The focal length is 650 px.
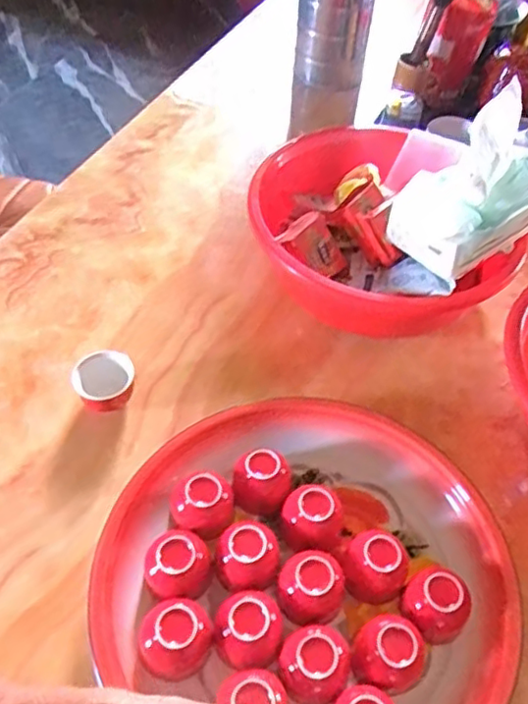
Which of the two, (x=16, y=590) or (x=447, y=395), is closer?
(x=16, y=590)

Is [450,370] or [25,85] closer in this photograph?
[450,370]

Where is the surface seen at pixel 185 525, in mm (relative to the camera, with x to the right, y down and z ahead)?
(-67, 149, 561)

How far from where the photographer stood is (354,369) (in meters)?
0.694

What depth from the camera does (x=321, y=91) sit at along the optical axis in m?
1.095

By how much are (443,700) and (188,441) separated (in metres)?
0.297

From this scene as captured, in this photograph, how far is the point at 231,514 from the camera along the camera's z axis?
1.875 ft

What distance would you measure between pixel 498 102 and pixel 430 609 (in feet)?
1.526

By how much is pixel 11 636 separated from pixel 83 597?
0.059m

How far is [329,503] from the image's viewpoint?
55.3cm

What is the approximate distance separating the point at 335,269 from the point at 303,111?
1.731 ft

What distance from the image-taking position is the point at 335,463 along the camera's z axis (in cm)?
61.9

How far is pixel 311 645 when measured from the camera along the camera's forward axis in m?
0.481

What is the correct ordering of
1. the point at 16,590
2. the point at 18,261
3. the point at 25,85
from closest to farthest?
the point at 16,590, the point at 18,261, the point at 25,85

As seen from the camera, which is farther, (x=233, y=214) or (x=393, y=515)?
(x=233, y=214)

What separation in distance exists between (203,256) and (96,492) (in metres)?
0.331

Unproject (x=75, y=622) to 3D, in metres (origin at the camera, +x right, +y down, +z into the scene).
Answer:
(-0.150, 0.216, 0.525)

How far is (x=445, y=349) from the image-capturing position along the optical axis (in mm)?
723

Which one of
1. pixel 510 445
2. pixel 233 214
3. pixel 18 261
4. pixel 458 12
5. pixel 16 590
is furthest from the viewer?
pixel 458 12

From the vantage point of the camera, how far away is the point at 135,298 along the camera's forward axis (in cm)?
74.5

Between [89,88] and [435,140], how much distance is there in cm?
163.7

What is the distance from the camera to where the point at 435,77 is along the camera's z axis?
1.019 m

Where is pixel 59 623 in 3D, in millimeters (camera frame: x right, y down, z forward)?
(-162, 216, 524)
